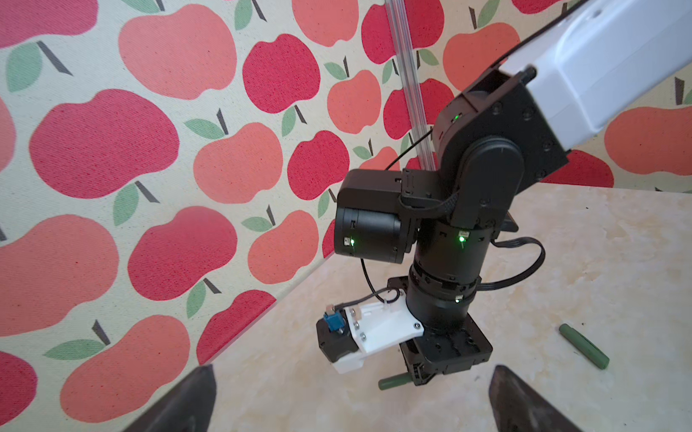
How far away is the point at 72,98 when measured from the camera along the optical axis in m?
0.42

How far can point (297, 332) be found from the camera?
0.54 m

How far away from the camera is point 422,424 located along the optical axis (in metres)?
0.34

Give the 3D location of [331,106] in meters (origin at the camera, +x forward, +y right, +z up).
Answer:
(0.710, -0.035, 0.254)

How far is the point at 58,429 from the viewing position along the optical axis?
17.92 inches

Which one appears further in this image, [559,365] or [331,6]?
[331,6]

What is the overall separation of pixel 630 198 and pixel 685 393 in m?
0.36

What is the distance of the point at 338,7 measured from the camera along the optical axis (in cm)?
68.4

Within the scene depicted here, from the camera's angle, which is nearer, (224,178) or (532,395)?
(532,395)

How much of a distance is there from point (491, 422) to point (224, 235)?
0.52 m

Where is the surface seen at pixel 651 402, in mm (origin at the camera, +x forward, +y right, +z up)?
(285, 313, -179)

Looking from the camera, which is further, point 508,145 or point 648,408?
point 648,408

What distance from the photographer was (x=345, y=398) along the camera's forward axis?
1.312ft

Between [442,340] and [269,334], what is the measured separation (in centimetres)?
40.0

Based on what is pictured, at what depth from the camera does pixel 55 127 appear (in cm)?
41.8

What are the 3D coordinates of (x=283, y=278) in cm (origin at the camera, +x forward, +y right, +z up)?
(67.4, -14.8, -13.8)

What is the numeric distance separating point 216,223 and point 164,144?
0.16 meters

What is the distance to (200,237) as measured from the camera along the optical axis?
1.823ft

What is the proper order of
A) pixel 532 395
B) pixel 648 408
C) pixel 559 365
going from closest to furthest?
1. pixel 532 395
2. pixel 648 408
3. pixel 559 365

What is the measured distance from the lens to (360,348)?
0.26m

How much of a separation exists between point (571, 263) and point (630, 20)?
16.10 inches

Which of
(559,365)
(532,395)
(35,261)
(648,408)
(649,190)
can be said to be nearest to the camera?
(532,395)

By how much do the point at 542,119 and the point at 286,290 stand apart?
61.9 centimetres
